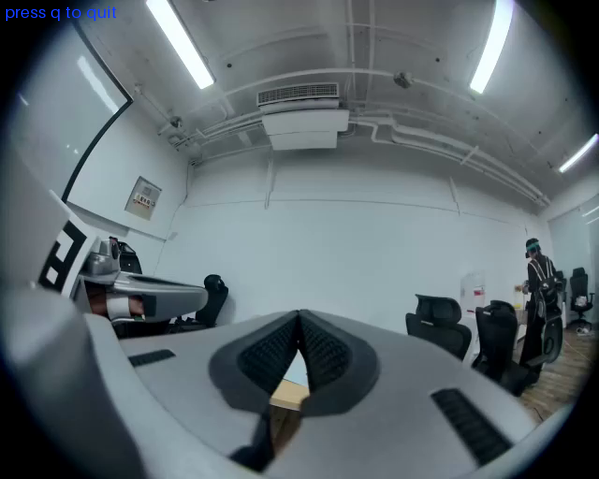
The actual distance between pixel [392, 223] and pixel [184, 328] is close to 2.48 metres.
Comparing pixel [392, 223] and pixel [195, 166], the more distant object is pixel [195, 166].
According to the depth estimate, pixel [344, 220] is 1.57 metres from the camera.
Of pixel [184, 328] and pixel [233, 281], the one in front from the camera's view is pixel [184, 328].
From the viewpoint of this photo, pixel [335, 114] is 1.25 metres away.
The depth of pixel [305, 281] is 1.43 metres.
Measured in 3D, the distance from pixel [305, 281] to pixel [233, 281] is 0.85 metres.
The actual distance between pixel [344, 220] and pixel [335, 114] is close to 1.22 metres.
